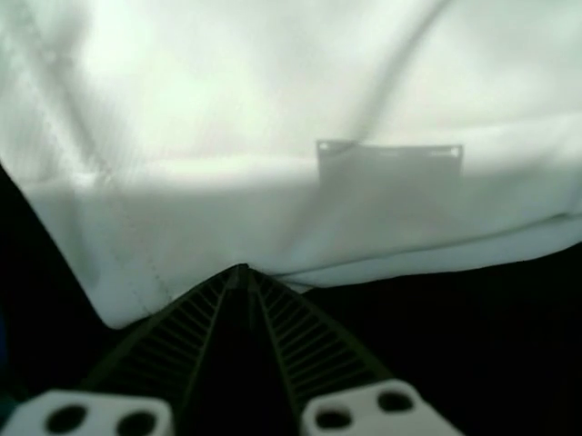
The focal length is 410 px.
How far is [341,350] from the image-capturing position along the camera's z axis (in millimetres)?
107

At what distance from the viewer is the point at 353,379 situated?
0.324 feet
